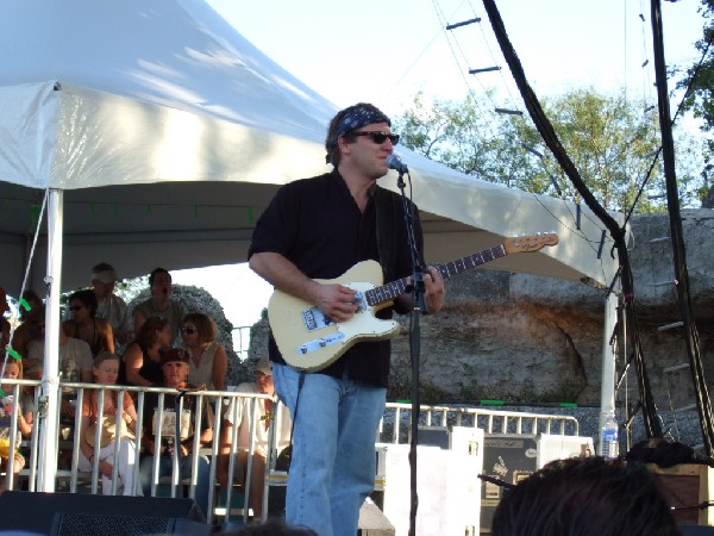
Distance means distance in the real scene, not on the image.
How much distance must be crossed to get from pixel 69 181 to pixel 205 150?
799 millimetres

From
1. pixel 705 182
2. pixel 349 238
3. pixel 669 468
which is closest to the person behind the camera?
pixel 349 238

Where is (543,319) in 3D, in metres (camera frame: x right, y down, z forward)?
(2.79, 0.78, 17.47)

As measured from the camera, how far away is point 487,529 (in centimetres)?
830

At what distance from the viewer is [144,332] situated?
8250mm

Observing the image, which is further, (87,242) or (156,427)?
(87,242)

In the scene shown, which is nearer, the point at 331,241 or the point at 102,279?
the point at 331,241

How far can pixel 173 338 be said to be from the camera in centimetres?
936

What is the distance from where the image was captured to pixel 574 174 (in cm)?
855

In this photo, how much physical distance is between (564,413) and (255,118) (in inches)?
362

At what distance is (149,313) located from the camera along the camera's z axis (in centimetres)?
938

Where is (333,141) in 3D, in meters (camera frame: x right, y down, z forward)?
(-0.10, -0.55, 5.06)

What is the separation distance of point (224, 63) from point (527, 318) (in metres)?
10.9

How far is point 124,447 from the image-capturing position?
6.97 m

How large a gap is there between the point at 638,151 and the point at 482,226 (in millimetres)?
27060

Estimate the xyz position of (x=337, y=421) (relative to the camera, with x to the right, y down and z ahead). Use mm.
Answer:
(-79, 612, 4668)

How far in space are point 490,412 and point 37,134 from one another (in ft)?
16.4

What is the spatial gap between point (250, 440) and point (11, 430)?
5.53 ft

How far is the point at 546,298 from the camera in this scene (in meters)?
17.0

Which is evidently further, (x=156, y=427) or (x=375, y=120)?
(x=156, y=427)

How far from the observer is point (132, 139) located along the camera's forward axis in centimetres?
571

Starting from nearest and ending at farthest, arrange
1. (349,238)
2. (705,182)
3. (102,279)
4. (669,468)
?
(349,238), (669,468), (102,279), (705,182)

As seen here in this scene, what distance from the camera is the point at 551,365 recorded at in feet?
57.6
